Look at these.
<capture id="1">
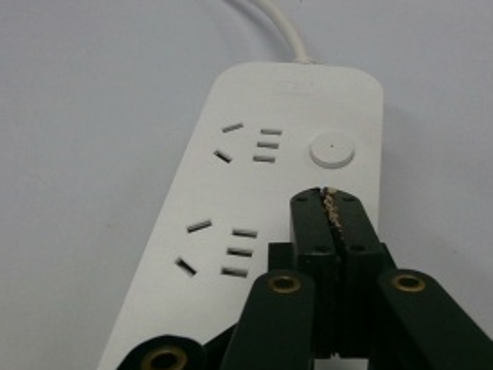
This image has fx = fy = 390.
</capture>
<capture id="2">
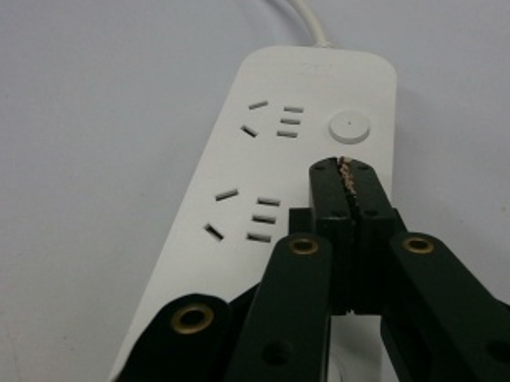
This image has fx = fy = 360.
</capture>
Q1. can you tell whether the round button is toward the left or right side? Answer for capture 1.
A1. Right.

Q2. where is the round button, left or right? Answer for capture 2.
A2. Right.

